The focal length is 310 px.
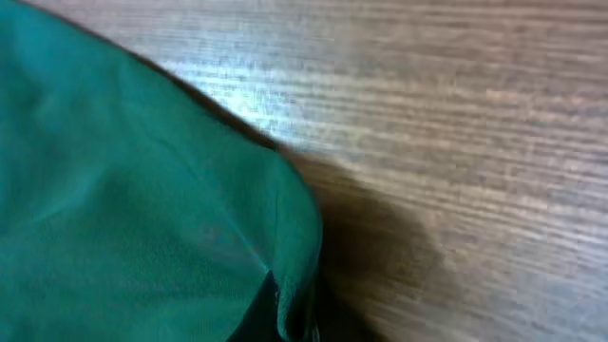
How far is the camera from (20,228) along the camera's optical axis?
14.9 centimetres

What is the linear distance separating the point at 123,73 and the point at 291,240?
0.103 metres

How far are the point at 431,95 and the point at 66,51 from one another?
0.535 ft

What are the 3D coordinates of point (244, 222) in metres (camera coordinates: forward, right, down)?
(0.111, -0.020, 0.019)

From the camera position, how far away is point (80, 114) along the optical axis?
142mm

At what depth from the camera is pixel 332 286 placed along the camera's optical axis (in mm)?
105

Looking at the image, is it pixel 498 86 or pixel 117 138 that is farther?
pixel 117 138

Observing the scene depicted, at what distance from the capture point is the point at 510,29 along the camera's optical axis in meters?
0.082

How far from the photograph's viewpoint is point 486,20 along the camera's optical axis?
0.084m

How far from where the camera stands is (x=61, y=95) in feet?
0.478

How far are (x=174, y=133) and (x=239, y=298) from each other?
0.068 metres

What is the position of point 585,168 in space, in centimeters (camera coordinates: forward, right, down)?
(7.8, 7.2, 0.0)

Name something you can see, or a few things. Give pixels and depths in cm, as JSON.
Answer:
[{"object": "green cloth", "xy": [134, 209], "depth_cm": 12.9}]

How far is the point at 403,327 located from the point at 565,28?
0.095m

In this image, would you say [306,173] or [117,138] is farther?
[117,138]

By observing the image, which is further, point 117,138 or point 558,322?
point 117,138

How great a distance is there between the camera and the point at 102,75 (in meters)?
0.137

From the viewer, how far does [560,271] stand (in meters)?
0.080
